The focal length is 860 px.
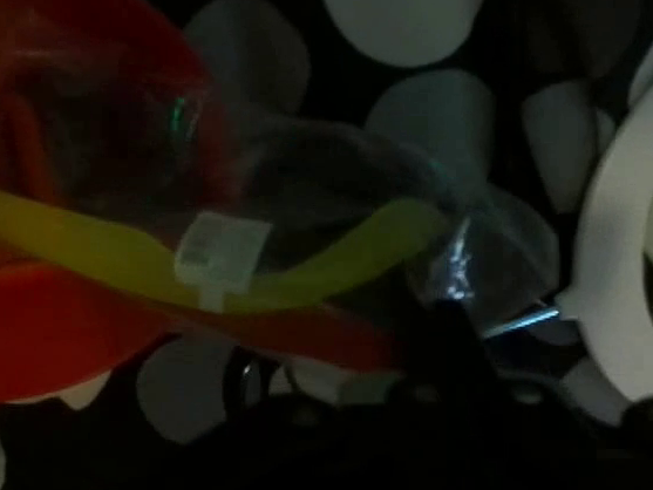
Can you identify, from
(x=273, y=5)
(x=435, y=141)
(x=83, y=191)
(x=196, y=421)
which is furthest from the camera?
(x=196, y=421)

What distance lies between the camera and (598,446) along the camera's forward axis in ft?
0.370

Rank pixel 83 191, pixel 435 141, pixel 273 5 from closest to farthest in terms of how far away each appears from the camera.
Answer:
pixel 83 191 < pixel 273 5 < pixel 435 141

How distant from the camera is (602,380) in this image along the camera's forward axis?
0.969 ft

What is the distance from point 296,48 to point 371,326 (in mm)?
97

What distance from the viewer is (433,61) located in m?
0.238

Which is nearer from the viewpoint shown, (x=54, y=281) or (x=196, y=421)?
(x=54, y=281)

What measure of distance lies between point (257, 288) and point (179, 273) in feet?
0.053

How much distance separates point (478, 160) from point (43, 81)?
123 mm

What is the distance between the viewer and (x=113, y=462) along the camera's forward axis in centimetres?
27.9

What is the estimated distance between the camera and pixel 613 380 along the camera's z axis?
0.290m

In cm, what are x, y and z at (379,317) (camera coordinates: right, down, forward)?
(1.0, 1.4, 16.2)

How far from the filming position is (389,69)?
237mm

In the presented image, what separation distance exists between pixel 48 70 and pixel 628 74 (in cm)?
15.9

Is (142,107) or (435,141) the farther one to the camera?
(435,141)

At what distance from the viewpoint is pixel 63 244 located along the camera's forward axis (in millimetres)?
179

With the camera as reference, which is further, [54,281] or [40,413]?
[40,413]

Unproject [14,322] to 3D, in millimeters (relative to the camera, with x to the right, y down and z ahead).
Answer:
(-89, 22, 238)

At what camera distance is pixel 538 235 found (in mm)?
262

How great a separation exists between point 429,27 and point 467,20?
1.0cm

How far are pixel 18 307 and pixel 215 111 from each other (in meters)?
0.085

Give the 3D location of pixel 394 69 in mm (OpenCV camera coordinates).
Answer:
(18, -48, 237)

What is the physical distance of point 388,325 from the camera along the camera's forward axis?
160mm
